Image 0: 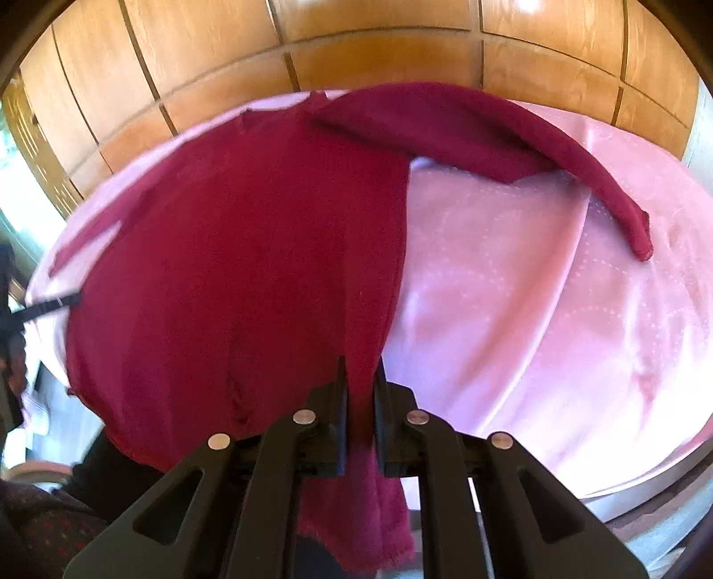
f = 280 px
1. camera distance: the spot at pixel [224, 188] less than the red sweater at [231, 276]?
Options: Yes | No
No
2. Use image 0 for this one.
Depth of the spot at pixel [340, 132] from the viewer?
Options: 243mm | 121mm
243mm
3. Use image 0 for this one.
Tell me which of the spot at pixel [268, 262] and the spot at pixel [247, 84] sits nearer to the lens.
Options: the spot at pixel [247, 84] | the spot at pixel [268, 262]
the spot at pixel [268, 262]
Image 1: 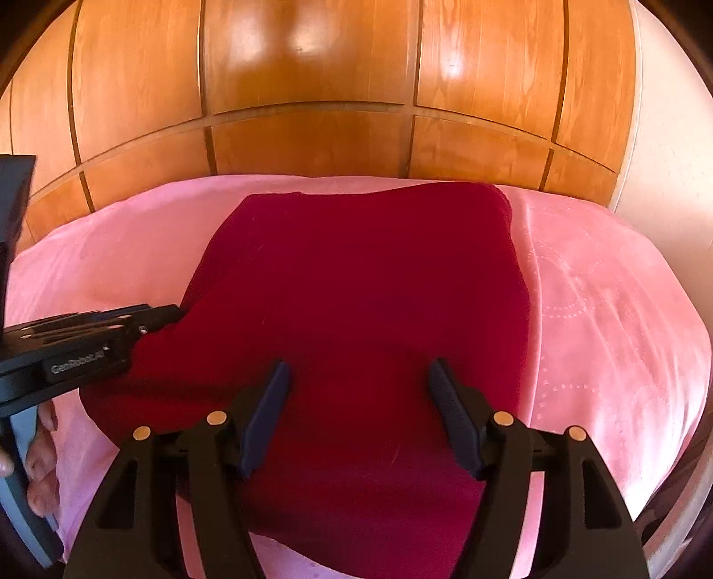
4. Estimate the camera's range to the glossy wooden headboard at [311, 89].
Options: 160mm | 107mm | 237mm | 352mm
352mm
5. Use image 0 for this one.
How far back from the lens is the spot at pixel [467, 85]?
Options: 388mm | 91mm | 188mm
388mm
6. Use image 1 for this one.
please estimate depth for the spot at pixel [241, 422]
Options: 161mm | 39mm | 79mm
79mm
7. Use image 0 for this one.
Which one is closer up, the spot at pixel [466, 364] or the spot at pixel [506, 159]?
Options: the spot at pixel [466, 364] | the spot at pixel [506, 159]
the spot at pixel [466, 364]
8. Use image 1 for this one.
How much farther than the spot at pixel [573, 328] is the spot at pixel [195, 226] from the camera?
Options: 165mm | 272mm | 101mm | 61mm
101mm
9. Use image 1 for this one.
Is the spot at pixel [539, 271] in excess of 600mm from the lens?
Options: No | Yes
No
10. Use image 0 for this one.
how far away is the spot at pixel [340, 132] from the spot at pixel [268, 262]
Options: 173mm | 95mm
173mm
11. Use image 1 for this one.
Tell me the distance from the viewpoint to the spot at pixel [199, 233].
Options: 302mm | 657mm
302mm
